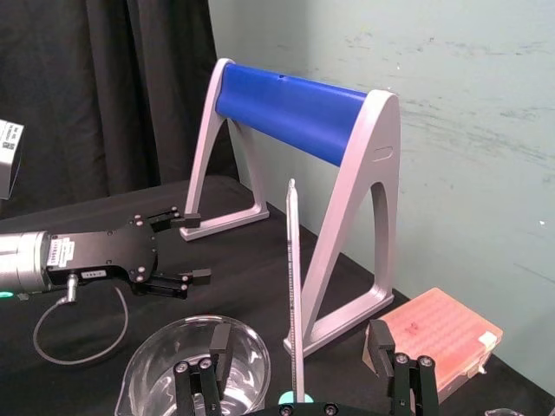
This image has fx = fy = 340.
[request] Quick one: depth of the spot at x=146, y=73?
A. 65 inches
B. 32 inches
C. 8 inches
D. 16 inches
[reply] B. 32 inches
[request] Determine whether the spot at x=16, y=47 is positioned at a distance of less than 55 inches from the camera.
A. Yes
B. No
[reply] A. Yes
[request] What's the distance from my viewpoint to the spot at x=411, y=155?
A. 27 inches
B. 16 inches
[reply] A. 27 inches
[request] Let me know the depth of the spot at x=386, y=82.
A. 106 inches
B. 54 inches
C. 28 inches
[reply] C. 28 inches
